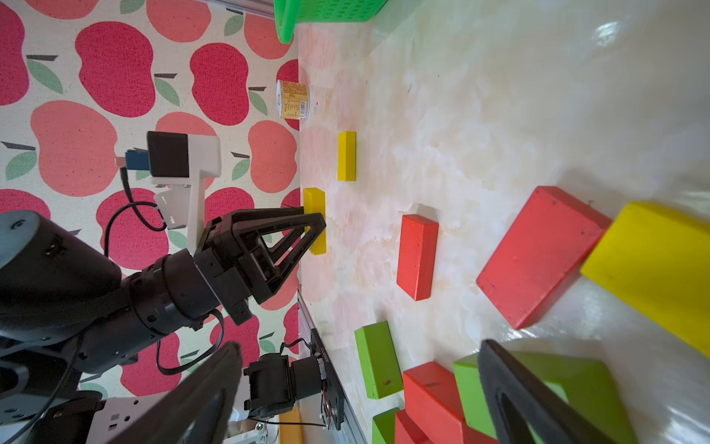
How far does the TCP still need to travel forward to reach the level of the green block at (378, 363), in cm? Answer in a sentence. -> In the gripper's forward direction, the gap from the tips to the green block at (378, 363) measures 9.6 cm.
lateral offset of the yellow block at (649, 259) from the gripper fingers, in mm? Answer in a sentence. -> In the left-right direction, the yellow block at (649, 259) is displaced from the claw by 96 mm right.
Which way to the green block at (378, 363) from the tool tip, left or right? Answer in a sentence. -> Horizontally, the green block at (378, 363) is offset from the gripper to the right.
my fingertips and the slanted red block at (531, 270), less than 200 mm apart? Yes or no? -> Yes.
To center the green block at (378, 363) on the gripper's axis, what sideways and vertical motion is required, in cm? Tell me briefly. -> Move the gripper 2.0 cm right and 14.5 cm down.
